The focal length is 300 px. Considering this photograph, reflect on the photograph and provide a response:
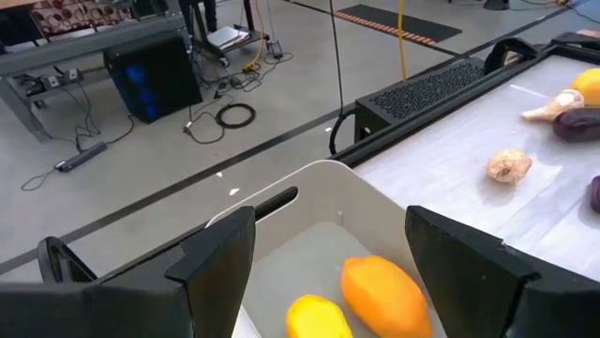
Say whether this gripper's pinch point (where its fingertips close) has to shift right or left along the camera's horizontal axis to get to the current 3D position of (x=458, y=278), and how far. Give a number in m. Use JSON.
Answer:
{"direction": "right", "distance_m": 0.030}

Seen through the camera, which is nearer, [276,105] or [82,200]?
[82,200]

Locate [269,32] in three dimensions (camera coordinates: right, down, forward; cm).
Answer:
(-35.6, -150.6, 326.6)

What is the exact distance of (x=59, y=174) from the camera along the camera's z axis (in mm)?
1865

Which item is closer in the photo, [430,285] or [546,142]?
[430,285]

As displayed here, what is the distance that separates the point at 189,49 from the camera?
2231 millimetres

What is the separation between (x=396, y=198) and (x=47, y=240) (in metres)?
0.368

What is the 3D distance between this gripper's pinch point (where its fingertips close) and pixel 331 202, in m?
0.207

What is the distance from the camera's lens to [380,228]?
273mm

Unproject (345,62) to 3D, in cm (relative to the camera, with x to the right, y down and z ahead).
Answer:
(37.7, -96.4, 266.8)

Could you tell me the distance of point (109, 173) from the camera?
182.9 cm

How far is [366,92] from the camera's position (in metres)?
2.261

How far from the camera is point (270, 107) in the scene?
2221mm

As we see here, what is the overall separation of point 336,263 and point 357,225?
4.2cm

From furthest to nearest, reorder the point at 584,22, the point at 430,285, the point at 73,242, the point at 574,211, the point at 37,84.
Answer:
the point at 584,22, the point at 37,84, the point at 73,242, the point at 574,211, the point at 430,285

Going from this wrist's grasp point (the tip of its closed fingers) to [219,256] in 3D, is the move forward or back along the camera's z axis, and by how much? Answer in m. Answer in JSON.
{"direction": "back", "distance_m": 0.036}

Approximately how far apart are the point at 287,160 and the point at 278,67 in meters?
1.293

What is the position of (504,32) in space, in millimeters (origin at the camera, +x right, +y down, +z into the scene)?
(1927, -1331, 2865)

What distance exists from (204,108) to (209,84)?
12.43 inches

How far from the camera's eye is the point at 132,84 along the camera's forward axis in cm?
201.0

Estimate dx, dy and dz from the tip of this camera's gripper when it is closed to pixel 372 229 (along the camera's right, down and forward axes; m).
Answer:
(0.055, 0.034, 0.174)

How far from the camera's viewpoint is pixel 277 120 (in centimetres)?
208.5

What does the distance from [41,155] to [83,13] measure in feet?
7.526

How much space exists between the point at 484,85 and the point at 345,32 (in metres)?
3.015

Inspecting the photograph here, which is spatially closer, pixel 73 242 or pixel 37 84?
pixel 73 242

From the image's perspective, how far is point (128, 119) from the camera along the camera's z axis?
226.5 centimetres

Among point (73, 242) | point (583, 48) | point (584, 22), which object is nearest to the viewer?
point (583, 48)
